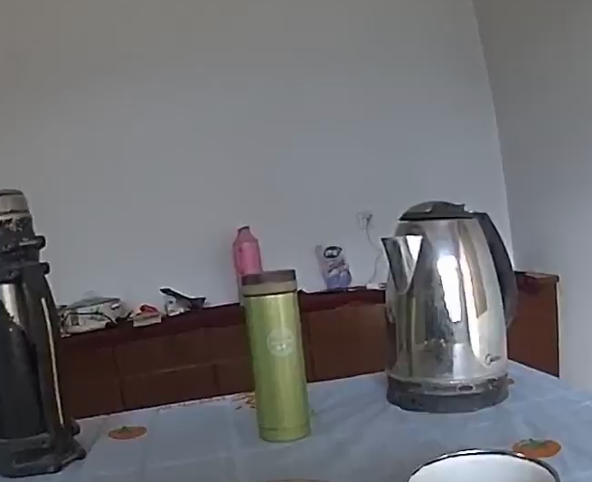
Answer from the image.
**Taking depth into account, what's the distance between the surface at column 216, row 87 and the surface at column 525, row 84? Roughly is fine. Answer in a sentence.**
A straight line from the surface at column 216, row 87 to the surface at column 525, row 84 would be 1.5 metres long.

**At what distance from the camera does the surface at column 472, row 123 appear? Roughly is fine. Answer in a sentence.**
By my estimate, the surface at column 472, row 123 is 2.9 metres from the camera.

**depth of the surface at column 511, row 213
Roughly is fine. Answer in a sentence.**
Relative to the camera, the surface at column 511, row 213 sits at a depth of 2.8 metres.

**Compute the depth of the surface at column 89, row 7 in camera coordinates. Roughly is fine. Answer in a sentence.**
The surface at column 89, row 7 appears at a camera distance of 2.6 metres.

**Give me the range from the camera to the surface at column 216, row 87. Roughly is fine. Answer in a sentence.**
The distance between the camera and the surface at column 216, row 87 comes out to 2.7 metres.

